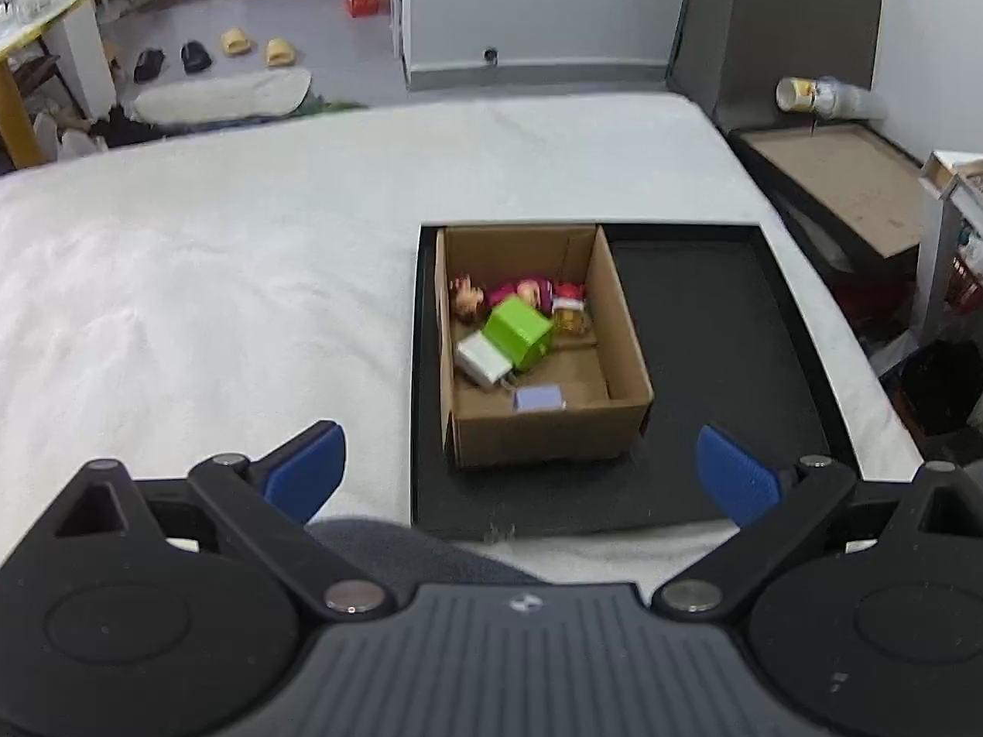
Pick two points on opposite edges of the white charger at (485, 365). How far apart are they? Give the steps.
Actual span: about 5.0 cm
Edges: (460, 340), (501, 381)
Apparent span = sqrt((501 - 460)^2 + (381 - 340)^2) = 58 px
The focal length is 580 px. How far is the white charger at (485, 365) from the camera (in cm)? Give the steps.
Distance = focal length * actual span / apparent span = 580 * 5.0 / 58 = 50.0 cm
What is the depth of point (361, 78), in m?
1.75
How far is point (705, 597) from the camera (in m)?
0.06
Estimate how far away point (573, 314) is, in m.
0.53
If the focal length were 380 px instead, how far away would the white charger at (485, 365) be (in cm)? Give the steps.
Distance = focal length * actual span / apparent span = 380 * 5.0 / 58 = 32.8 cm
